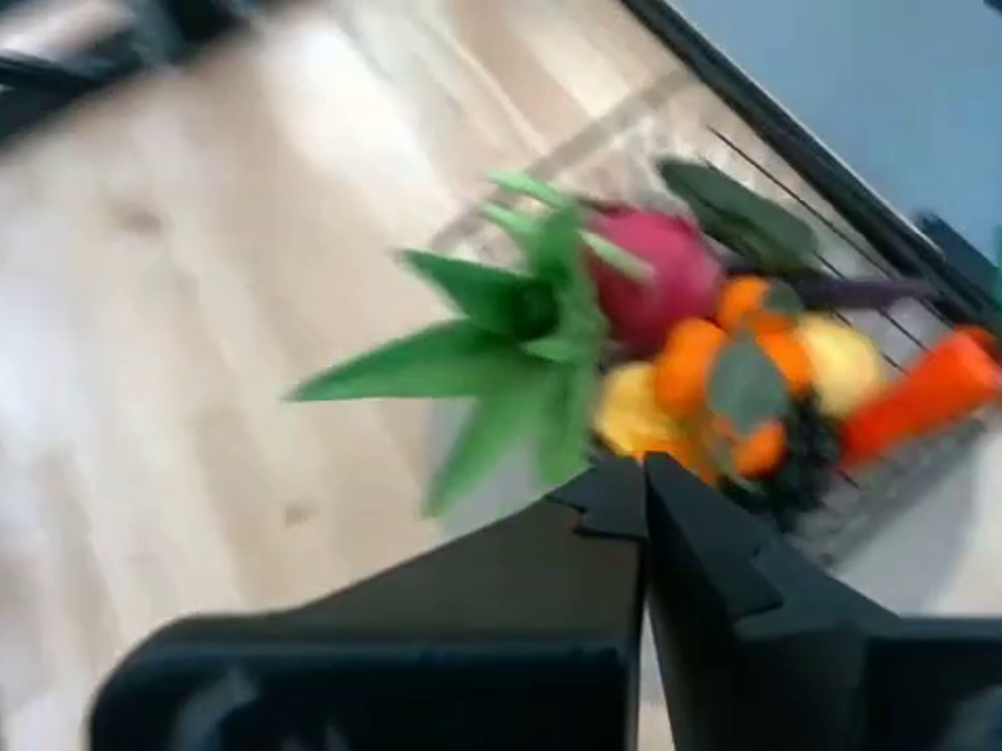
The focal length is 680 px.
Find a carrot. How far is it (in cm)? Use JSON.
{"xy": [923, 393], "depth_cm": 36.7}
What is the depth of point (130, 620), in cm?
47.9
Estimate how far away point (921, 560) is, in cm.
41.9
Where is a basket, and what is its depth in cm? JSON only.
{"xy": [898, 476], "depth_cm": 44.1}
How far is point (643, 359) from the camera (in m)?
0.47
